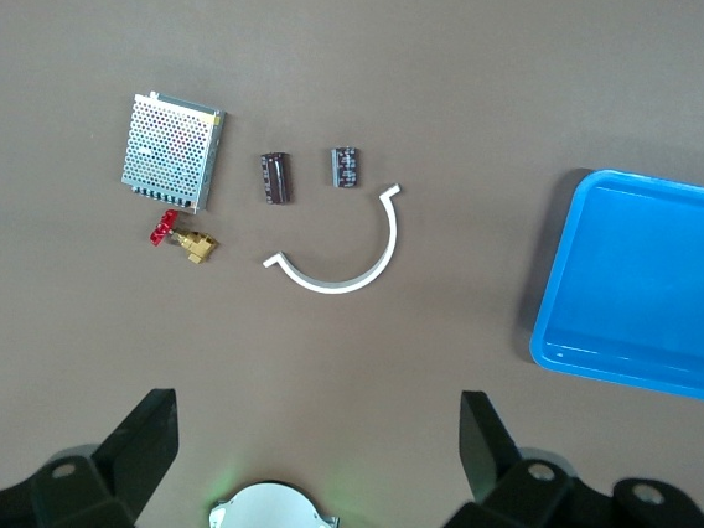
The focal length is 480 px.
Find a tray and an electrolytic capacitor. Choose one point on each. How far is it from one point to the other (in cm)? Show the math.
Tray: at (640, 308), depth ≈ 62.6 cm
Electrolytic capacitor: at (274, 162), depth ≈ 58.7 cm
Gap in the image plane ≈ 50.8 cm
Depth gap = 62.6 - 58.7 = 3.9 cm
Total distance = sqrt(gap in the image plane^2 + depth gap^2) = sqrt(50.8^2 + 3.9^2) = 50.9 cm
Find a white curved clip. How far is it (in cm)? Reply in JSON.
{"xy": [342, 286], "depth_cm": 62.2}
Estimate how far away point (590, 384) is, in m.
0.655
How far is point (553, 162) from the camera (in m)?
0.594
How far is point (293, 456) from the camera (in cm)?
70.4
